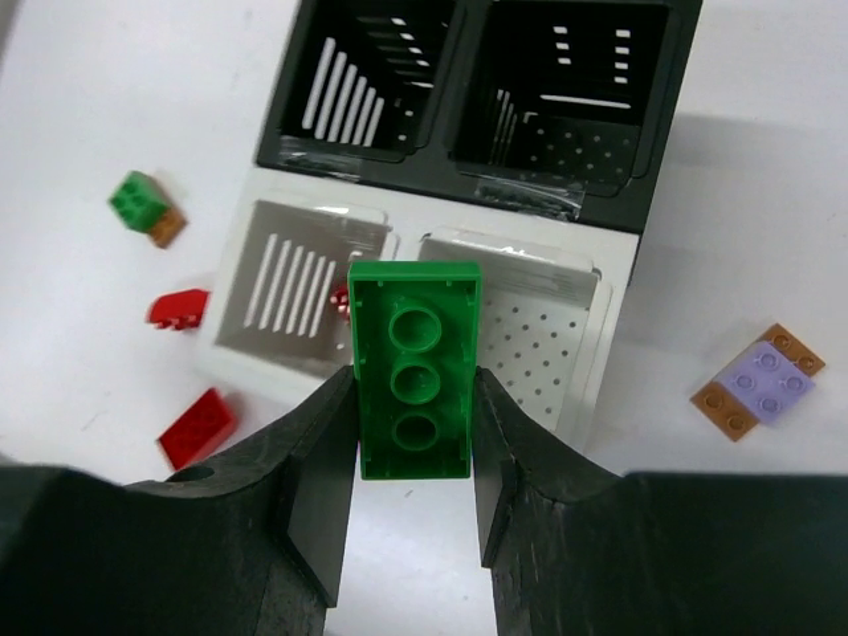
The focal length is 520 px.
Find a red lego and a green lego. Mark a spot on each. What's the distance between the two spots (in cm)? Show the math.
Red lego: pixel (202, 429), depth ≈ 37.7 cm
Green lego: pixel (414, 310), depth ≈ 12.9 cm
Difference in the image plane ≈ 18.5 cm
Depth difference = 37.7 - 12.9 = 24.8 cm
Straight-line distance = √(difference in the image plane² + depth difference²) = √(18.5² + 24.8²) = 30.9 cm
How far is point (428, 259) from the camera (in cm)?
23.0
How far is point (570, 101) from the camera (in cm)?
29.9
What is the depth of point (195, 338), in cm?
41.4
